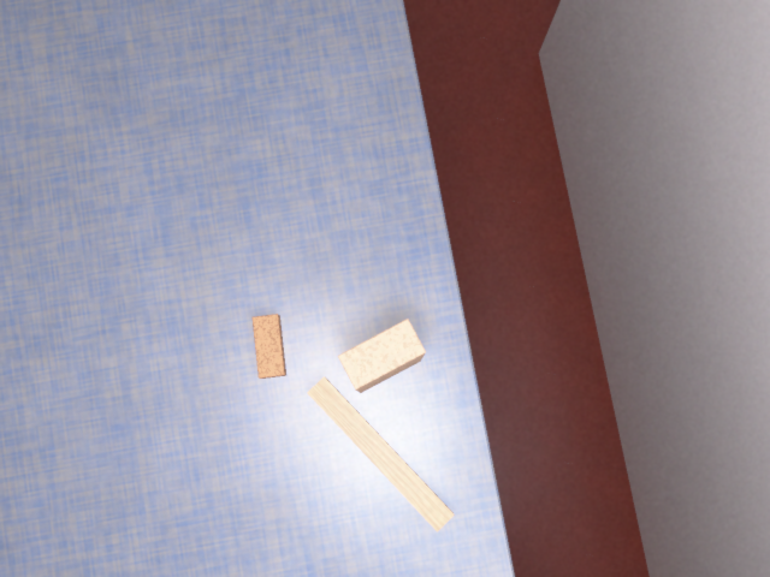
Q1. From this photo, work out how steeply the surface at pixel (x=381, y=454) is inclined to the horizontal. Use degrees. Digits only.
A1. 0

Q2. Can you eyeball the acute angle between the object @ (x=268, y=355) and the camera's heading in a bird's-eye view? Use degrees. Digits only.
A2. 5

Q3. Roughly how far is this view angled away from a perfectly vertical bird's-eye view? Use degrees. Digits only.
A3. 7

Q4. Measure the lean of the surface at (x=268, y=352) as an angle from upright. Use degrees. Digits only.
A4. 90

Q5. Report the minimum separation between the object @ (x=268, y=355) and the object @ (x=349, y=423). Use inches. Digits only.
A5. 1

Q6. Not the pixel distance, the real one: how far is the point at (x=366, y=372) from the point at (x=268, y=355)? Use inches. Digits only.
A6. 6

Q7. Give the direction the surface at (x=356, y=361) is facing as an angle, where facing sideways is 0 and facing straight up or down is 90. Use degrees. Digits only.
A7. 90

